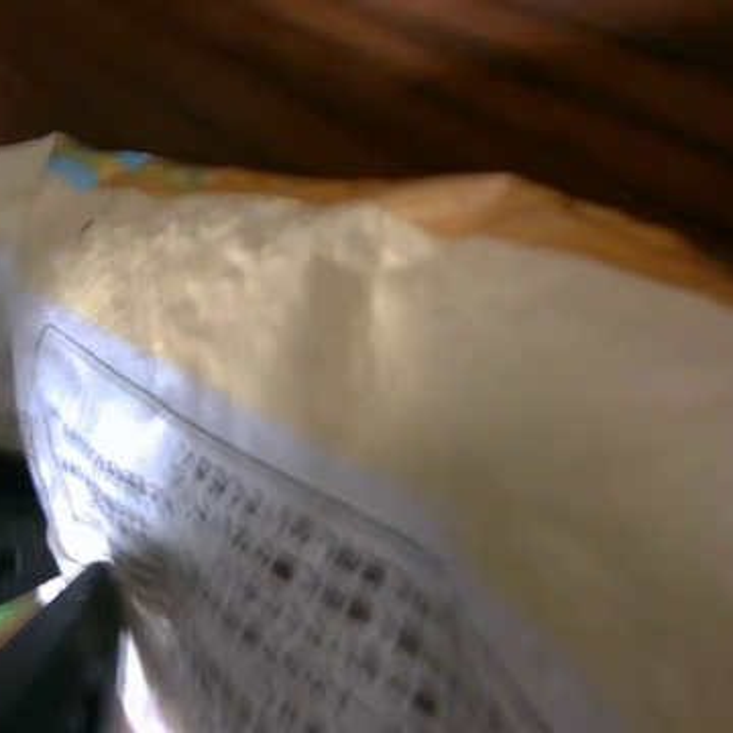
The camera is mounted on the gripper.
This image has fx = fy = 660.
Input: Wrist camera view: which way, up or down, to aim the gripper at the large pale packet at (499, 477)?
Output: up
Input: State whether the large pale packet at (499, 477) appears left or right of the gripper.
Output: right
